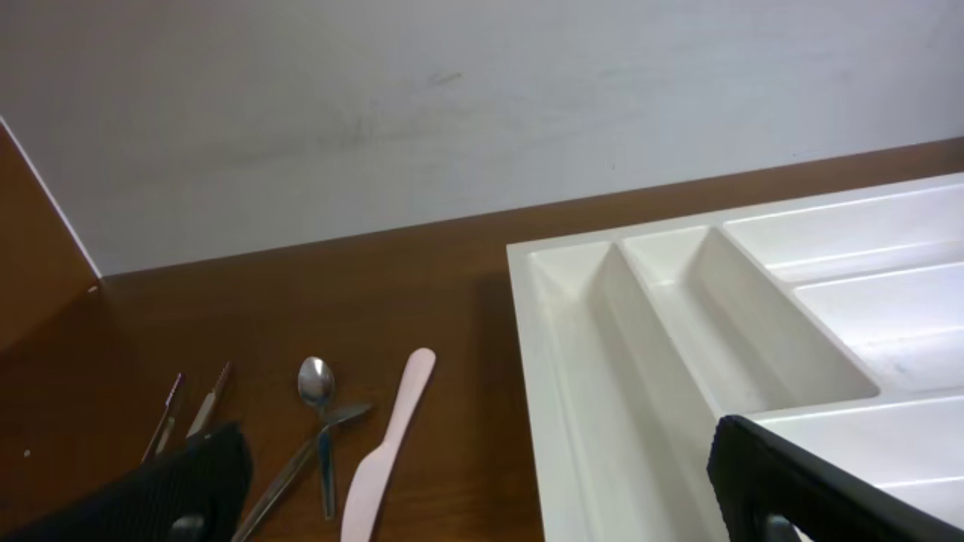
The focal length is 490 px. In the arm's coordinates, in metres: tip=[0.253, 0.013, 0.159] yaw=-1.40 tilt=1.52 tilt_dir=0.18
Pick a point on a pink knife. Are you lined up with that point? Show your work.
Pink knife: pixel (366, 491)
Where the gripper would land, going straight down: below the image
Gap right in the image ≈ -0.099 m
Gap up in the image ≈ 0.126 m
Image right, in the arm's axes = (cos(yaw), sin(yaw)) = (cos(-1.40), sin(-1.40)) = (0.170, -0.985)
Image up, in the arm's axes = (-sin(yaw), cos(yaw)) = (0.985, 0.170)
Move = gap right · image right + gap up · image up = -0.099 · (0.170, -0.985) + 0.126 · (0.985, 0.170) = (0.107, 0.119) m
Goal = tip + move = (0.253, 0.013) + (0.107, 0.119) = (0.360, 0.132) m
Length of the move = √(0.107² + 0.119²) = 0.160 m
Lined up (within 0.02 m)? 0.160 ≥ 0.02, so no
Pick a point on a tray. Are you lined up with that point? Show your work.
Tray: pixel (771, 313)
Where the gripper would land, going straight down: below the image
Gap right in the image ≈ 0.177 m
Gap up in the image ≈ 0.210 m
Image right, in the arm's axes = (cos(yaw), sin(yaw)) = (cos(-1.40), sin(-1.40)) = (0.170, -0.985)
Image up, in the arm's axes = (-sin(yaw), cos(yaw)) = (0.985, 0.170)
Move = gap right · image right + gap up · image up = 0.177 · (0.170, -0.985) + 0.210 · (0.985, 0.170) = (0.237, -0.139) m
Goal = tip + move = (0.253, 0.013) + (0.237, -0.139) = (0.490, -0.126) m
Length of the move = √(0.237² + (-0.139)²) = 0.275 m
Lined up (within 0.02 m)? 0.275 ≥ 0.02, so no
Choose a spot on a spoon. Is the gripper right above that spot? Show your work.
Spoon: pixel (317, 377)
Where the gripper would land, going straight down: below the image
Gap right in the image ≈ -0.152 m
Gap up in the image ≈ 0.217 m
Image right, in the arm's axes = (cos(yaw), sin(yaw)) = (cos(-1.40), sin(-1.40)) = (0.170, -0.985)
Image up, in the arm's axes = (-sin(yaw), cos(yaw)) = (0.985, 0.170)
Move = gap right · image right + gap up · image up = -0.152 · (0.170, -0.985) + 0.217 · (0.985, 0.170) = (0.188, 0.187) m
Goal = tip + move = (0.253, 0.013) + (0.188, 0.187) = (0.441, 0.200) m
Length of the move = √(0.188² + 0.187²) = 0.265 m
Lined up (within 0.02 m)? 0.265 ≥ 0.02, so no
